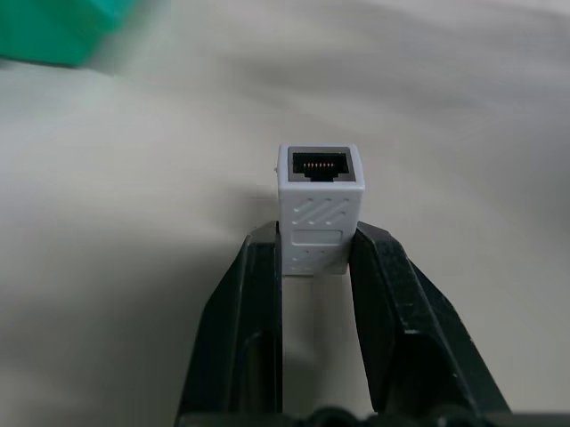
Tell me the distance from the viewpoint to the white coupler seen at 321,200. Report lengths in metres.
0.082

How far off is the point at 339,190 from whoever took this picture? Report lengths in metres.
0.079

What depth does the camera see the point at 330,293 at? Report lengths in metres.
0.098

Quick one: depth of the point at 300,325? Report lengths in metres.
0.091

